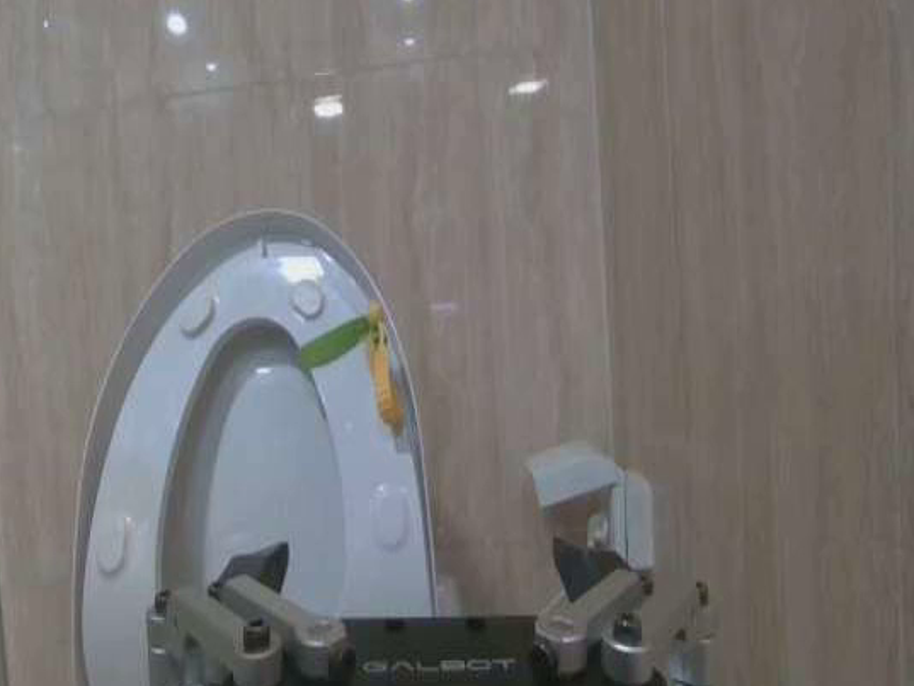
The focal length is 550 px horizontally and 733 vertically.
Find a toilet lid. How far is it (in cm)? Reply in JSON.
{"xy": [228, 450], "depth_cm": 65.1}
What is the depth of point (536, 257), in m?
0.890
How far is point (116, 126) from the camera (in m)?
0.915
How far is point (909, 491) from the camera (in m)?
0.339
